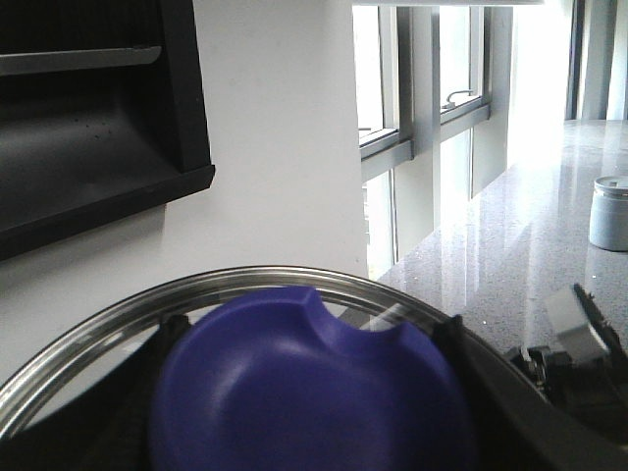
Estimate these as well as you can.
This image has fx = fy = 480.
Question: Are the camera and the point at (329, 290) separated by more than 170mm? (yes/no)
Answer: Yes

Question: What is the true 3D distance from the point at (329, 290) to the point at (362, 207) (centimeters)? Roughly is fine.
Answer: Approx. 60cm

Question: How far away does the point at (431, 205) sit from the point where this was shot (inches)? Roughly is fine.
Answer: Approx. 69in

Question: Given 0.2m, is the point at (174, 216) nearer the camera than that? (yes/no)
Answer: No

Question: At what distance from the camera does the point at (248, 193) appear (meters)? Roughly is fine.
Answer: Approx. 0.59m

